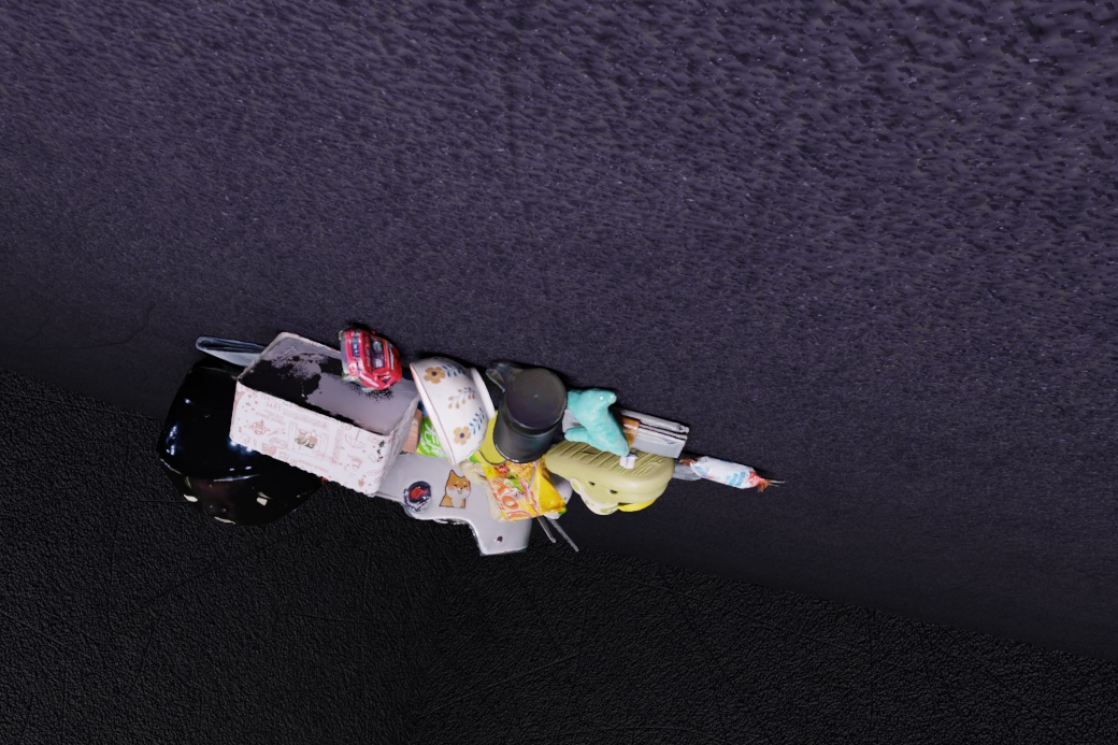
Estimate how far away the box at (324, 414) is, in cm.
112.0
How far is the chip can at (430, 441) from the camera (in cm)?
129.6
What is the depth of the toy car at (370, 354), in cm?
99.2
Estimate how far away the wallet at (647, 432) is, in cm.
105.1
